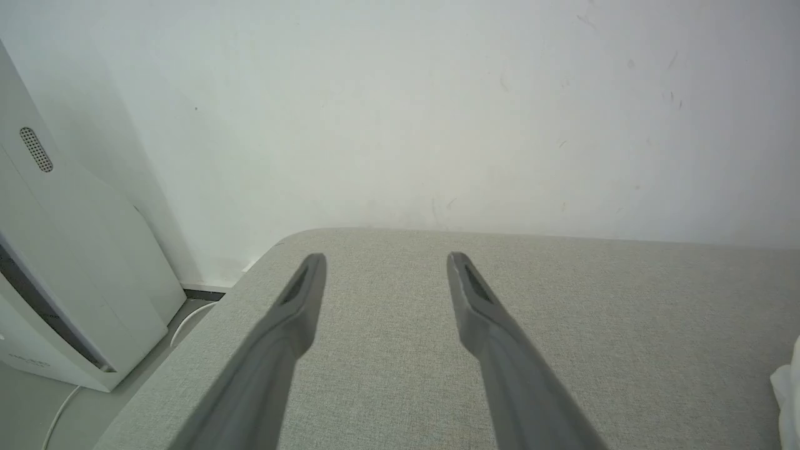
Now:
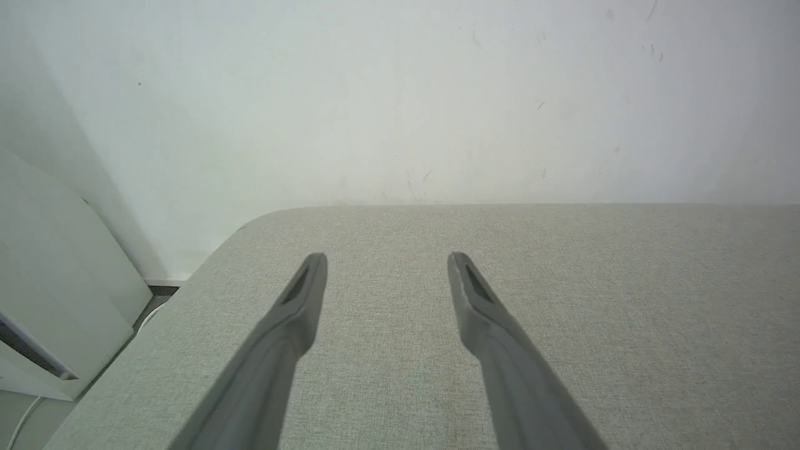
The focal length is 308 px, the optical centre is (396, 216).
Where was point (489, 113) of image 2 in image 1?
[512, 148]
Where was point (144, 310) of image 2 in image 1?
[178, 311]
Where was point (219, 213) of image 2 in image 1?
[255, 226]
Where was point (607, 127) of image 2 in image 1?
[626, 166]
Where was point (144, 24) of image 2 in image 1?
[204, 57]
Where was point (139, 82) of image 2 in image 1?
[195, 107]
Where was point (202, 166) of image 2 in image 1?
[244, 183]
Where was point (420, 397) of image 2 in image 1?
[440, 410]
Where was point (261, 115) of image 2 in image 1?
[301, 141]
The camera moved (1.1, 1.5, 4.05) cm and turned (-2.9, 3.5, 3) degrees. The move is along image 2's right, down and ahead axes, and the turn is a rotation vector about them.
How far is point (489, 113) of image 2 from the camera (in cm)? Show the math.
Same point in image 1: (512, 148)
Lens distortion: small
Corrected for the turn = (512, 148) rotated by (2.9, -3.5, -3) degrees = (488, 128)
Shift in y = 128 - 113 = 15 px
Pixels from centre = 128 - 216 = -88 px
Depth = (focal length · move down - pixels from centre · move ahead) / shift = (308 · 1.5 - (-88) · 4.05) / 15 = (462 - (-356.4)) / 15 = 818.4 / 15 = 54.6 cm
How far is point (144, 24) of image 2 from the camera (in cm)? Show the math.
Same point in image 1: (204, 57)
Lens distortion: too large to triangulate
Estimated depth ≈ 51.6 cm
